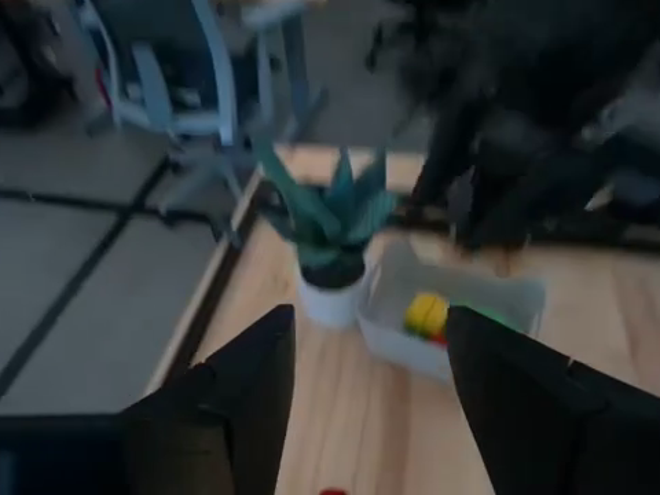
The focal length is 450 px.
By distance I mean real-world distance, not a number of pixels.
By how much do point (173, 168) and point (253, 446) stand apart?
251.4cm

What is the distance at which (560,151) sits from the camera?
0.248m

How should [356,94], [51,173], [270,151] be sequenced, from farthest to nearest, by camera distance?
[356,94] → [51,173] → [270,151]

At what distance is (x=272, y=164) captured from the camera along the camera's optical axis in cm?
47.8

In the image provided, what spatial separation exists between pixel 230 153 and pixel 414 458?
200.9 centimetres

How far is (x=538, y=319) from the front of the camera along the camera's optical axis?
502mm

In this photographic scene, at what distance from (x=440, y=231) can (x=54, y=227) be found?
2077 mm

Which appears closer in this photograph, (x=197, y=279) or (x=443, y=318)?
(x=443, y=318)

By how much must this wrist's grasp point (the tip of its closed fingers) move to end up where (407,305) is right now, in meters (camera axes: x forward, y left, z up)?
(0.489, -0.094, -0.058)

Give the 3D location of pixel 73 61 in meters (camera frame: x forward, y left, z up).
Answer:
(2.988, 1.726, 1.254)

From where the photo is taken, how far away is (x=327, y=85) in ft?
9.471

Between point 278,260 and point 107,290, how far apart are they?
1430 millimetres

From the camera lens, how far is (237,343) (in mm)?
83

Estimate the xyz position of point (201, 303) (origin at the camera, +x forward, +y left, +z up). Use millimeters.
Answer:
(629, 182, -79)

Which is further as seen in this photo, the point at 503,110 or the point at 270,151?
the point at 270,151

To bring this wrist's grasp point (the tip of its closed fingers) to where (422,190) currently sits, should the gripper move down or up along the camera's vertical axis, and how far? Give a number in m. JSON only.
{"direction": "up", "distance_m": 0.059}

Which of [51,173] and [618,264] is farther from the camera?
[51,173]

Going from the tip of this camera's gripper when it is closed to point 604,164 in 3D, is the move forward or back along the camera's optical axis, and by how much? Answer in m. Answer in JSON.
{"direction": "forward", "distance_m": 0.122}

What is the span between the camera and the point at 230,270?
26.52 inches

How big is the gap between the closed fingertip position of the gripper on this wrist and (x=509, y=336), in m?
0.034

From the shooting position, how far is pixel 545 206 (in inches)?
10.40

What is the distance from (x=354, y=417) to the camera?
50.6 cm

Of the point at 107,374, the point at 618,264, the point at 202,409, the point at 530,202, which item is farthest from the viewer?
the point at 107,374

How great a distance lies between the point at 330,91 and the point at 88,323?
6.378 ft

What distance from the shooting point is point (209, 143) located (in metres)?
2.426

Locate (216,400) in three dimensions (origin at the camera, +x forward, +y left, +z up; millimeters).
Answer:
(61, 16, -21)

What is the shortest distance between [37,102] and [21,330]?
1.752 meters
